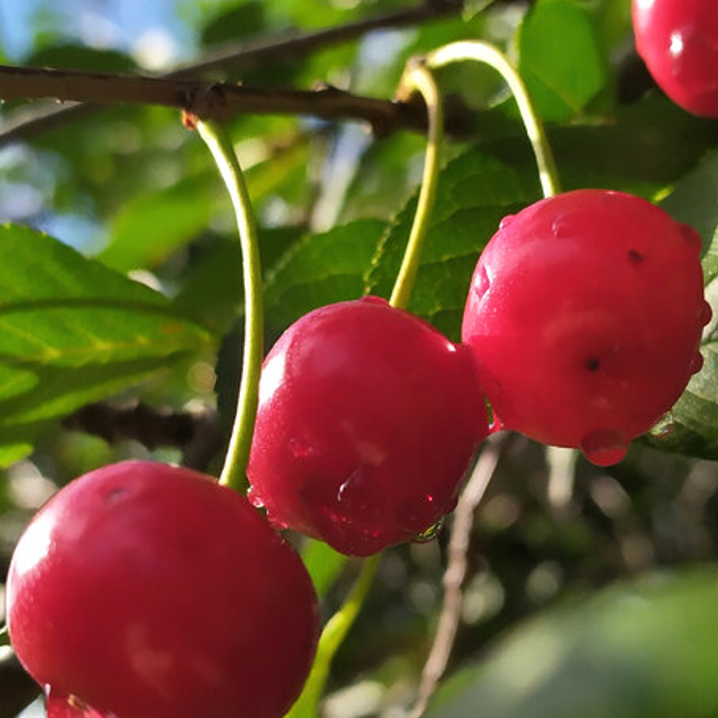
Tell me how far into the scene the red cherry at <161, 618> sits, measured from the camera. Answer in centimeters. It's about 10.1 cm away.
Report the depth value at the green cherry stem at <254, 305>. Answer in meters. It's about 0.122 m away.
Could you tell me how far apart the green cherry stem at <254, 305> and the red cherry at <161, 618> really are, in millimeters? Around 30 mm, point to point.
